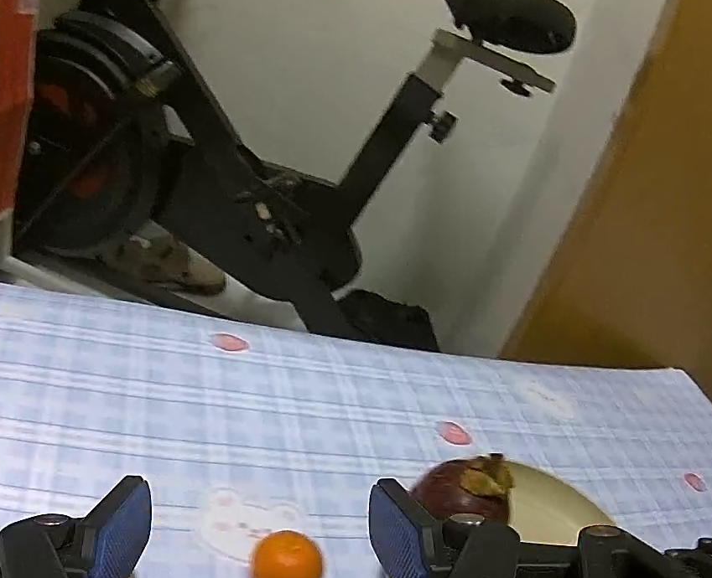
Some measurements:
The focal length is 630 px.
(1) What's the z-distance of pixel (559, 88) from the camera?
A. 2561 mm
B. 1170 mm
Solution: B. 1170 mm
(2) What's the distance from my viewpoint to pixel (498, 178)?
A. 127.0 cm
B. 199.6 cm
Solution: A. 127.0 cm
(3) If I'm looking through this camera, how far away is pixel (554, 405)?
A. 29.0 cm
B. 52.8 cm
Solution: B. 52.8 cm
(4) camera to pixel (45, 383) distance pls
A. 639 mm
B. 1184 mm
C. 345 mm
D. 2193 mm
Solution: C. 345 mm
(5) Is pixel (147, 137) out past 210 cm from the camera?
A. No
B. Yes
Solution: A. No
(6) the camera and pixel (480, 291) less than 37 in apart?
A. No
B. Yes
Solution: A. No
